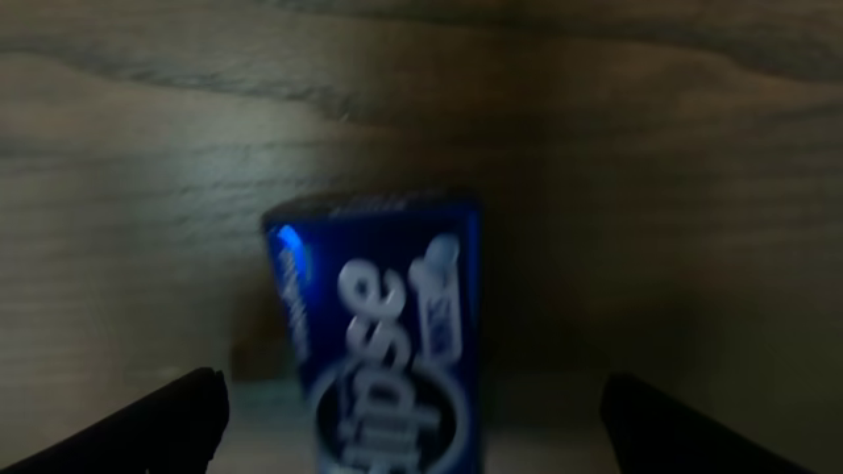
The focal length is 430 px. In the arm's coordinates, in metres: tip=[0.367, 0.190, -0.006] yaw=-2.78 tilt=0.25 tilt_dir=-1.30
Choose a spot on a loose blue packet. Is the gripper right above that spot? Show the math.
Loose blue packet: at (382, 328)
Spot straight below the gripper: (420, 373)
Error right in the picture ≈ -0.007 m
Error up in the picture ≈ 0.020 m
Picture right, in the arm's axes = (cos(yaw), sin(yaw)) = (cos(-2.78), sin(-2.78)) = (-0.935, -0.354)
Picture up, in the arm's axes = (-sin(yaw), cos(yaw)) = (0.354, -0.935)
Move = error right × picture right + error up × picture up = -0.007 × (-0.935, -0.354) + 0.020 × (0.354, -0.935) = (0.014, -0.016) m
Target = tip + move = (0.367, 0.190) + (0.014, -0.016) = (0.381, 0.174) m
Length of the move = √(0.014² + (-0.016)²) = 0.021 m
Lined up (within 0.02 m)? 0.021 ≥ 0.02, so no
